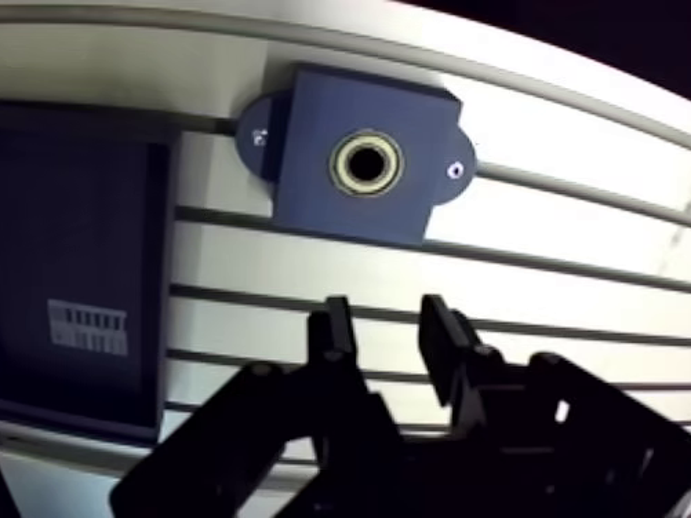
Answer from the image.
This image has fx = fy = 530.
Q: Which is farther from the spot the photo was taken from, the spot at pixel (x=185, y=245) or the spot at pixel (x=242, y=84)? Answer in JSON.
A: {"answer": "spot at pixel (x=185, y=245)"}
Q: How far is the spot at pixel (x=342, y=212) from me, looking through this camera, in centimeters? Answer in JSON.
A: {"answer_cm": 24.8}
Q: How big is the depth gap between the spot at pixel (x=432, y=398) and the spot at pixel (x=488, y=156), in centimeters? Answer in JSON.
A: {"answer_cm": 9.4}
